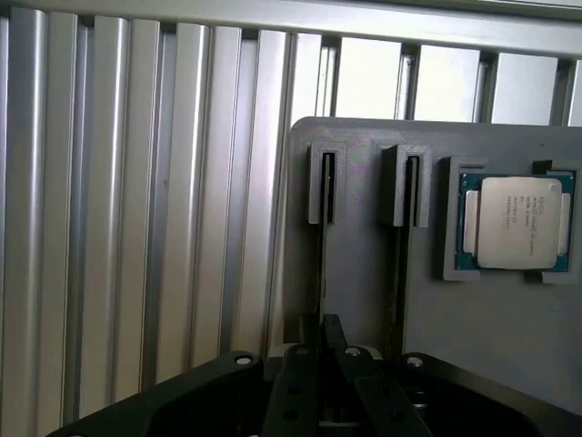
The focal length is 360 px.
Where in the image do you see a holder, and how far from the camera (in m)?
(491, 346), 0.180 m

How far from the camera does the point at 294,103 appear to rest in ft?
0.579

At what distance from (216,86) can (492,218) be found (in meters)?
0.145

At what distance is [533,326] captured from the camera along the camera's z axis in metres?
0.180

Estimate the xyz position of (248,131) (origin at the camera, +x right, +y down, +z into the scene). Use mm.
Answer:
(-21, -45, 179)

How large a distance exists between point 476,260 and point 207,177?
0.134 meters

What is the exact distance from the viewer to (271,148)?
178 mm

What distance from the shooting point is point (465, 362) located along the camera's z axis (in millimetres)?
180

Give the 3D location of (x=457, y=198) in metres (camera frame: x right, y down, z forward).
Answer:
(0.078, -0.011, 0.166)

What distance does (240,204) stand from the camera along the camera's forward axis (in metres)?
0.181

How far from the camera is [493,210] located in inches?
6.39

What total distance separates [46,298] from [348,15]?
20.7 cm

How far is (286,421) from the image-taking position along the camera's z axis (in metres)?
0.074

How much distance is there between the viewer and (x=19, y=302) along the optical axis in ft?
0.594

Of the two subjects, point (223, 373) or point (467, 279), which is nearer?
point (223, 373)

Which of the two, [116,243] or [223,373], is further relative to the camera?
[116,243]

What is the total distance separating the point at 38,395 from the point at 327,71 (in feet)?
0.730
